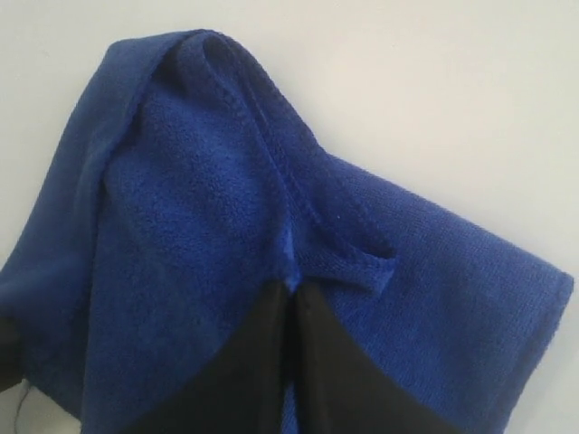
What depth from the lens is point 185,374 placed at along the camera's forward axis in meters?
0.139

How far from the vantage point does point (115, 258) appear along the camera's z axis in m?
0.152

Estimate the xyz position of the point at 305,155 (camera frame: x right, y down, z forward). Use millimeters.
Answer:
(6, -16, 159)

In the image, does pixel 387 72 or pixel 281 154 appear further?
pixel 387 72

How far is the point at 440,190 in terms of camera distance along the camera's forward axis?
0.635ft

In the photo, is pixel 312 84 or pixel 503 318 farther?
pixel 312 84

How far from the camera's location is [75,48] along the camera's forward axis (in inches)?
9.68

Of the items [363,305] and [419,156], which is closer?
[363,305]

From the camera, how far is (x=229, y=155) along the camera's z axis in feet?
0.494

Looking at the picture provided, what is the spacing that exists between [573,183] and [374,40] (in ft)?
0.352

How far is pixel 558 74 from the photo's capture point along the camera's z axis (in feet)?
0.637

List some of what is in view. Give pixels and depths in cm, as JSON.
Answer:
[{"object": "blue towel", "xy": [180, 225], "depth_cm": 14.4}]

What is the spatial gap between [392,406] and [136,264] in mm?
106

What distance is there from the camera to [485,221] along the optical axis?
18.8cm

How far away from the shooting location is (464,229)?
157mm

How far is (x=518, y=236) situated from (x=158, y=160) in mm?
145

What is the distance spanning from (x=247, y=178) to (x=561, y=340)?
0.445 feet

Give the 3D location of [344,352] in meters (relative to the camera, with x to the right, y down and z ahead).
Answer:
(0.010, 0.028, 0.083)
